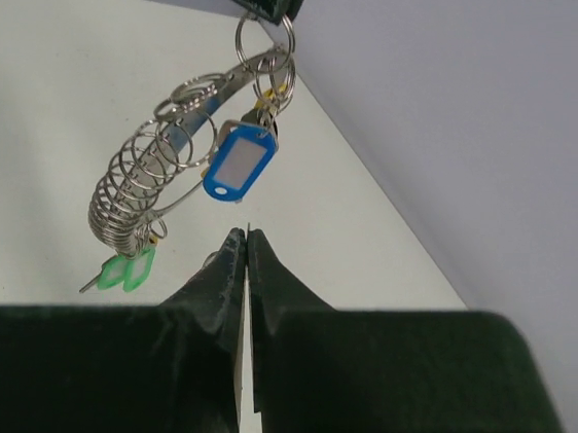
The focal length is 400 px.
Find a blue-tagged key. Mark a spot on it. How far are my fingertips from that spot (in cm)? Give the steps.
Where the fingertips would meet: pixel (247, 237), depth ≈ 14.9 cm
Blue-tagged key: pixel (248, 146), depth ≈ 16.9 cm
Forward = object depth - fingertip depth = 16.9 - 14.9 = 2.0 cm
Right of the fingertips ≈ 0.0 cm
Down from the fingertips ≈ -3.6 cm
Distance = √(forward² + right² + down²) = √(2.0² + 0.0² + (-3.6)²) = 4.1 cm
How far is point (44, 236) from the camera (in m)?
0.376
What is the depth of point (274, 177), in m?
0.603
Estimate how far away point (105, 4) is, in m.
0.656
